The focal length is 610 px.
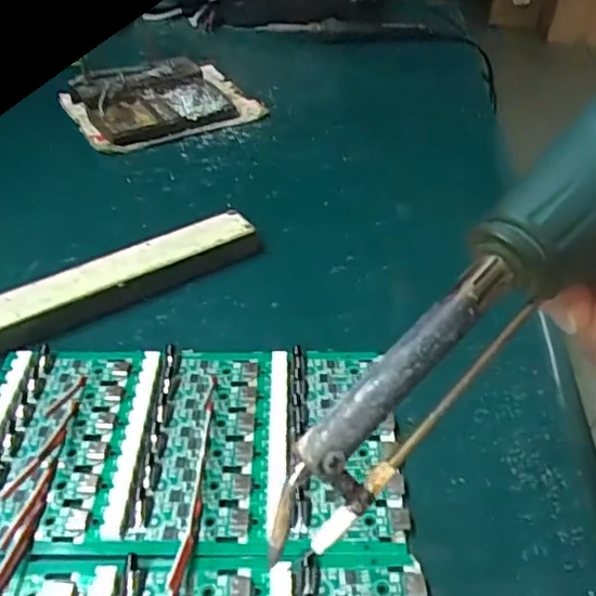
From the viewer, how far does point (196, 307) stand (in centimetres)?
34.6

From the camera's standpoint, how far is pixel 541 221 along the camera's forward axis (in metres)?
0.178

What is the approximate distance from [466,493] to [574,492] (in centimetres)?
4.5

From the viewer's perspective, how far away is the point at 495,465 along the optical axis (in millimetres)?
268

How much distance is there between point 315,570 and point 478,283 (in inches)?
4.90

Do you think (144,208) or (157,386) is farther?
(144,208)

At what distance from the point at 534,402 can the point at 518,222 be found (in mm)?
143

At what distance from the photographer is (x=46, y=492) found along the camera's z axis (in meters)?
0.251

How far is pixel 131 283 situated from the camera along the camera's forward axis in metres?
0.338

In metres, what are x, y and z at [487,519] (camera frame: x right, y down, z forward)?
(0.076, 0.090, 0.247)

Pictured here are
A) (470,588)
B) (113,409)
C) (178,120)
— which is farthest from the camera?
(178,120)

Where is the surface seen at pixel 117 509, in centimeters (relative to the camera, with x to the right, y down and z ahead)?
(-7.2, 8.4, 24.4)

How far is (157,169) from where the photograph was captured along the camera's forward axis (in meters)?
0.462

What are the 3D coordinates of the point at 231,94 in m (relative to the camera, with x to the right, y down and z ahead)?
(-0.060, -0.184, 0.555)

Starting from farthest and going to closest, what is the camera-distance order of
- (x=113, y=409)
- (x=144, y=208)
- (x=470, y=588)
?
(x=144, y=208)
(x=113, y=409)
(x=470, y=588)

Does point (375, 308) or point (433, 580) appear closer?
point (433, 580)

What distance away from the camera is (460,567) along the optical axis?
232mm

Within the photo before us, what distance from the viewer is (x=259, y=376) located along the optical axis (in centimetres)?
30.1

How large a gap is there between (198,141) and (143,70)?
100 mm

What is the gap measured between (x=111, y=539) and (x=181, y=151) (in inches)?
12.58

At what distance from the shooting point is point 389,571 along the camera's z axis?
229 mm

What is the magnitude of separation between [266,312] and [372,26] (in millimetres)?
441
